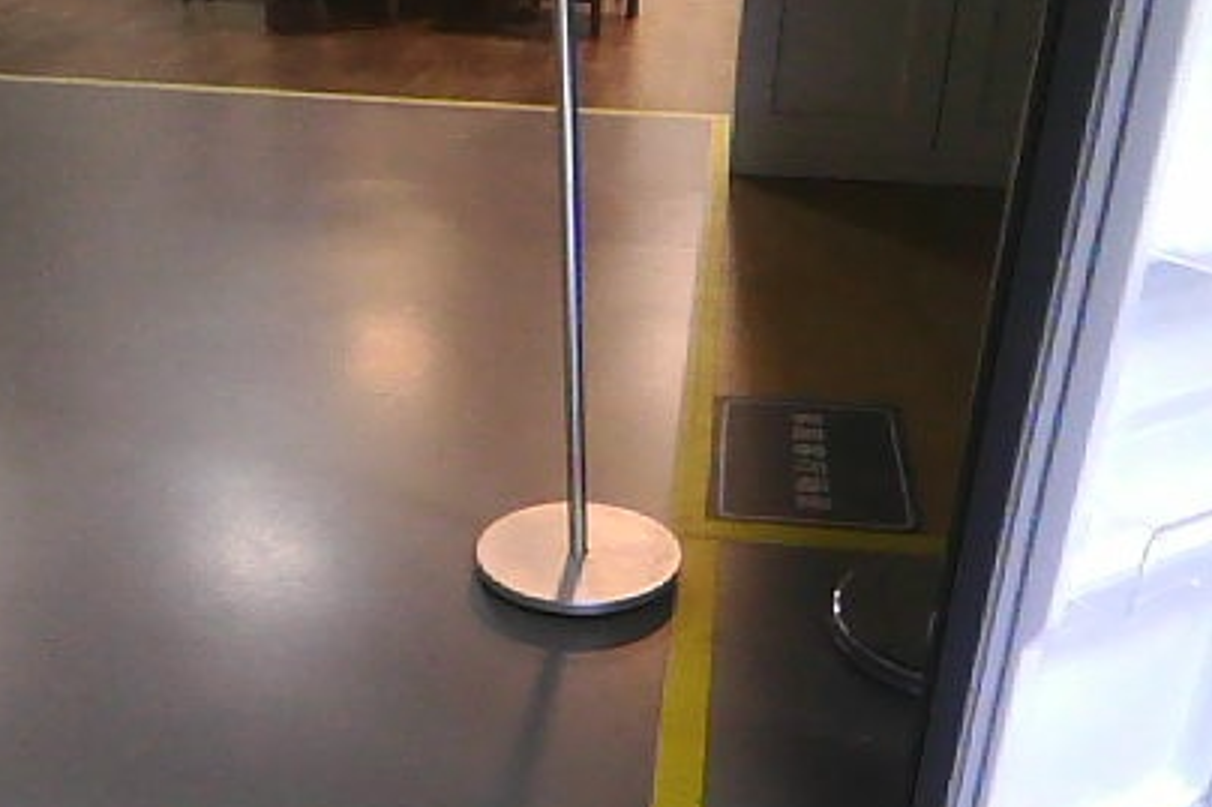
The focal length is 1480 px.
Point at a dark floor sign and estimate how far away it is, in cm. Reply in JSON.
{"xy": [802, 463], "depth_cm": 224.5}
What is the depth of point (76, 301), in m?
2.837
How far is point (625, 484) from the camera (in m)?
2.194
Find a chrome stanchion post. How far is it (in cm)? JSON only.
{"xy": [574, 556], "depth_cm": 193.2}
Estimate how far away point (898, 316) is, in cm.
279.5
